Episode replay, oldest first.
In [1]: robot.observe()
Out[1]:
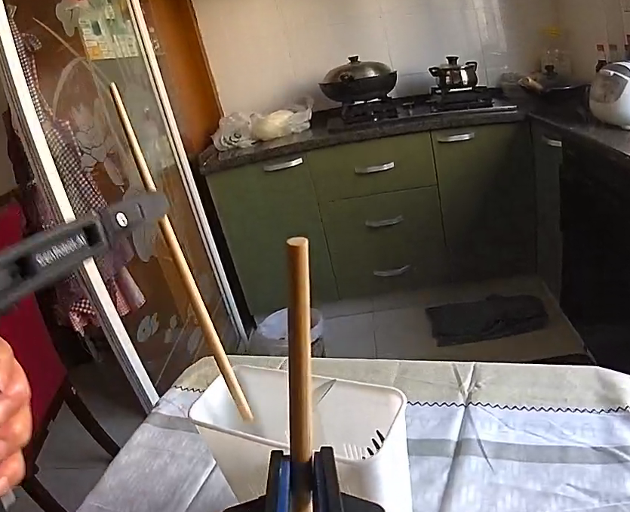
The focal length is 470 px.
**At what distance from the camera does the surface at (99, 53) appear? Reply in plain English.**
I'd estimate 119.1 centimetres.

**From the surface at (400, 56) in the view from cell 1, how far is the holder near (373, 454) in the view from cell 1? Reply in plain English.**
Straight line: 215.8 centimetres.

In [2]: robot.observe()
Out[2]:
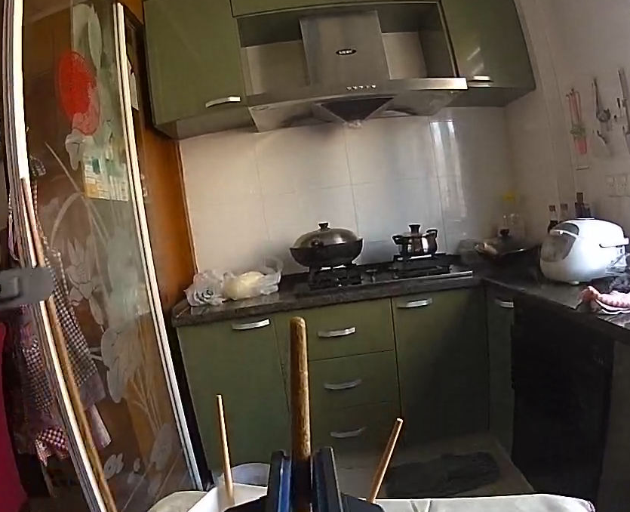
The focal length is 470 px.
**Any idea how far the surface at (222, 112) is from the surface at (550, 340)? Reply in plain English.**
It comes to 158.4 centimetres.

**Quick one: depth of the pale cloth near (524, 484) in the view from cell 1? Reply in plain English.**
About 35.4 centimetres.

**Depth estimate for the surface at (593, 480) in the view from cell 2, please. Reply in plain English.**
Somewhere near 100.8 centimetres.

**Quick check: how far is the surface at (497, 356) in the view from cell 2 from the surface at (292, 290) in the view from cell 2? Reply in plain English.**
Estimated: 91.2 centimetres.

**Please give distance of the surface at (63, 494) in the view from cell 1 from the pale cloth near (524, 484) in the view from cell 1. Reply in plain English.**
About 164.5 centimetres.

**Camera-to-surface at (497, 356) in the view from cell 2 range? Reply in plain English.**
Depth: 175.5 centimetres.

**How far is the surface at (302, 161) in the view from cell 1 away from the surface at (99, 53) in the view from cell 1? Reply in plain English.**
Around 85.4 centimetres, point to point.

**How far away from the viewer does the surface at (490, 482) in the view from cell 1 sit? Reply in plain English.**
Approximately 36.4 centimetres.

